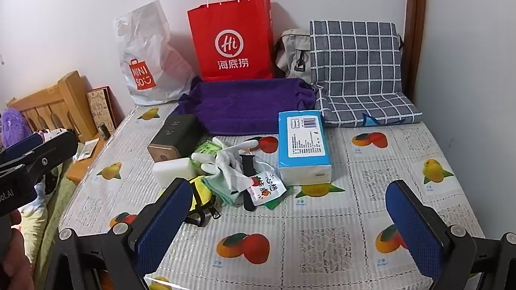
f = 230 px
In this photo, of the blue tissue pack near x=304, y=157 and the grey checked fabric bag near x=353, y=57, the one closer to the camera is the blue tissue pack.
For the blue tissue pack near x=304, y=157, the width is 8.8 cm.
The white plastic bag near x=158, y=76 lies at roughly 58.6 cm from the camera.
